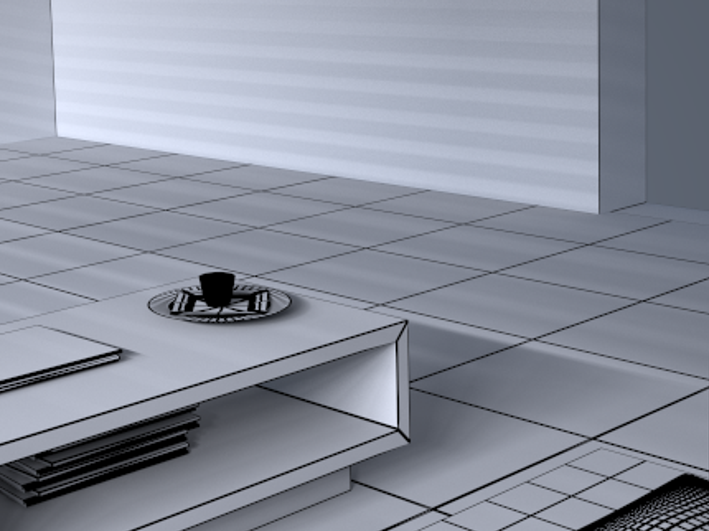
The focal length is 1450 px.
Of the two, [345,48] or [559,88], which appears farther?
[345,48]

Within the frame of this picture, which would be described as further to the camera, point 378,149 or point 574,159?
point 378,149

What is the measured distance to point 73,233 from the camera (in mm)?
6080

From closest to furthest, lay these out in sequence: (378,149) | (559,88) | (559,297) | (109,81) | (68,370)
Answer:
(68,370) < (559,297) < (559,88) < (378,149) < (109,81)

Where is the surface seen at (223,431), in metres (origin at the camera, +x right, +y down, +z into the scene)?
(-0.29, 0.37, 3.30)

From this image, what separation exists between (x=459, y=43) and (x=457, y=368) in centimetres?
276

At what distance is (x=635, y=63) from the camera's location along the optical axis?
642 centimetres

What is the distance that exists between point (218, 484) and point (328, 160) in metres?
4.48

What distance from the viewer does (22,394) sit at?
277cm

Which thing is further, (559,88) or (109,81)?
(109,81)

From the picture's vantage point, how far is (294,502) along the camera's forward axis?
3231 millimetres

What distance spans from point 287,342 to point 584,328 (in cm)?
174

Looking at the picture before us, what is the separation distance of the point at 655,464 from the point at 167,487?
1.20 meters

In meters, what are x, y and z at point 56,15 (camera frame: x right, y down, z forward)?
(-1.82, -1.53, 8.71)

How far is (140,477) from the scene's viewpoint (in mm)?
3028

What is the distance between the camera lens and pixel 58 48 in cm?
876

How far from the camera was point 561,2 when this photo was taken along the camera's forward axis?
6.28 meters

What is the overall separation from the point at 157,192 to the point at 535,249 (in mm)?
2095

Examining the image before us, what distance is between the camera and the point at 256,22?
7.54 metres

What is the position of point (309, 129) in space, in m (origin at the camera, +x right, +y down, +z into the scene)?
(-0.23, -0.69, 7.43)

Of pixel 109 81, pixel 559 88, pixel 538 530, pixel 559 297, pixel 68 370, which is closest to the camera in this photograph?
pixel 68 370

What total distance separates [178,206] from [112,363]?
3.70 m

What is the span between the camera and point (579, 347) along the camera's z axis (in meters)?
4.45
